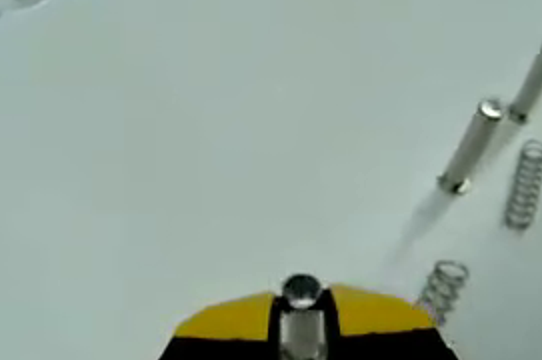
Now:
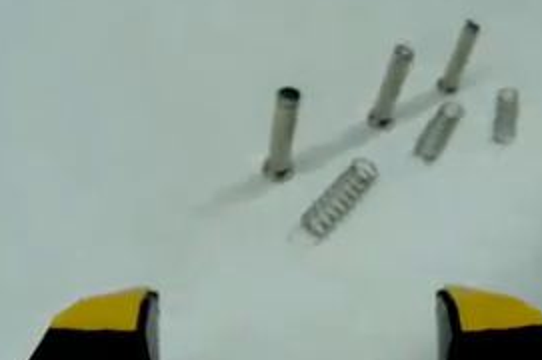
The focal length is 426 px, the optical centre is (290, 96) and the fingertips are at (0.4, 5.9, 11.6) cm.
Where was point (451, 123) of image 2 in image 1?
[537, 167]
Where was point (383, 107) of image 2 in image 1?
[458, 168]
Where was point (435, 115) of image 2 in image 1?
[517, 160]
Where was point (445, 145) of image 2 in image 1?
[536, 200]
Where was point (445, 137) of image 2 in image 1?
[535, 189]
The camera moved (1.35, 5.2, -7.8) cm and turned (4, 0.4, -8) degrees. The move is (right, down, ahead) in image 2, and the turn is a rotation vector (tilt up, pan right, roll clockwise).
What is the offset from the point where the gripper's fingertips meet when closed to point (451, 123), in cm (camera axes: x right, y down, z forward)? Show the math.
Match in image 1: (537, 167)
Lens distortion: too large to triangulate
Depth by eye ≈ 27.2 cm
Right of the camera ≈ 10.8 cm
Down from the camera ≈ 1.8 cm
From the fingertips = (right, down, depth) − fingertips = (10.8, 1.8, 27.2) − (0.4, 5.9, 11.6) = (10.4, -4.1, 15.6) cm
Between the fingers? no
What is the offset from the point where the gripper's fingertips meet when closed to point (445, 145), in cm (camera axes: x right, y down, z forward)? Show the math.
Match in image 1: (536, 200)
Lens distortion: too large to triangulate
Depth by eye ≈ 26.0 cm
Right of the camera ≈ 9.9 cm
Down from the camera ≈ 3.1 cm
From the fingertips = (right, down, depth) − fingertips = (9.9, 3.1, 26.0) − (0.4, 5.9, 11.6) = (9.5, -2.8, 14.4) cm
Between the fingers? no
